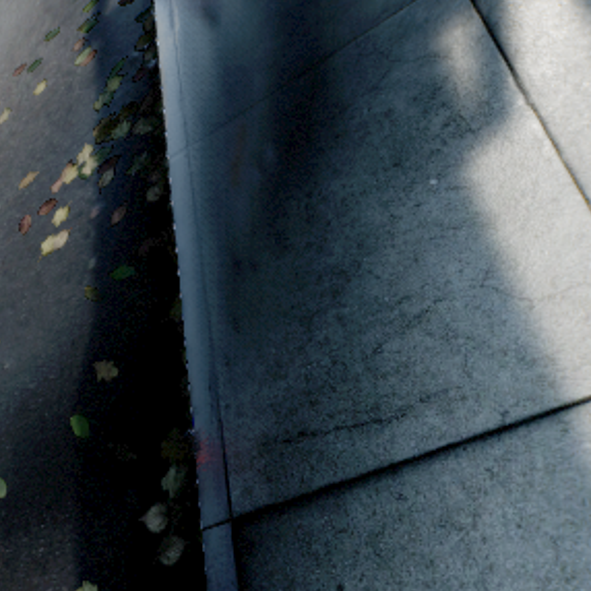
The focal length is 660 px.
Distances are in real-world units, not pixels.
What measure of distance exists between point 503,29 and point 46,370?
101 inches

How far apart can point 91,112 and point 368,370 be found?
3070mm

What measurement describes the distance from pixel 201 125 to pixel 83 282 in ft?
3.44

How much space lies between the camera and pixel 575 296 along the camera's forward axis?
1.94 meters

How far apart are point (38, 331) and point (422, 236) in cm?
225

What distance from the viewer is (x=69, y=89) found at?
184 inches

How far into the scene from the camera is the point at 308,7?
327 centimetres

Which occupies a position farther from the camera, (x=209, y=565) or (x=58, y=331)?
(x=58, y=331)

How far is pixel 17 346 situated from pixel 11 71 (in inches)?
115

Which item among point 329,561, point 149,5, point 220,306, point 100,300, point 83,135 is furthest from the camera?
point 149,5

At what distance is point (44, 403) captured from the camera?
126 inches

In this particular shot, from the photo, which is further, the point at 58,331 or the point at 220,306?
the point at 58,331

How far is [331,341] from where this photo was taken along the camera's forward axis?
227 cm

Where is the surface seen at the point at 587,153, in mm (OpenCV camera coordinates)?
(870, -412, 2141)

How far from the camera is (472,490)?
1.80 m

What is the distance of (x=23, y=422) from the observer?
322cm

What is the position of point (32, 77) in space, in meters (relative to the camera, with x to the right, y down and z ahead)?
(-2.06, -1.67, 5.13)

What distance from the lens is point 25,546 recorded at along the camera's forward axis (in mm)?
2798

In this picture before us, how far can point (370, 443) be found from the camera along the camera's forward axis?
79.2 inches

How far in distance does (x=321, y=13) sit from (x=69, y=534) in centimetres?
260

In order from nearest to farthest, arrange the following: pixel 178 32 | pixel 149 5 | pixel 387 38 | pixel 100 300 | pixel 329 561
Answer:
pixel 329 561
pixel 387 38
pixel 100 300
pixel 178 32
pixel 149 5

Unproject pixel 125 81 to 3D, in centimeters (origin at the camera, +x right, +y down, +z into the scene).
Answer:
(-112, -135, 431)

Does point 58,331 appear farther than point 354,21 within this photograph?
Yes
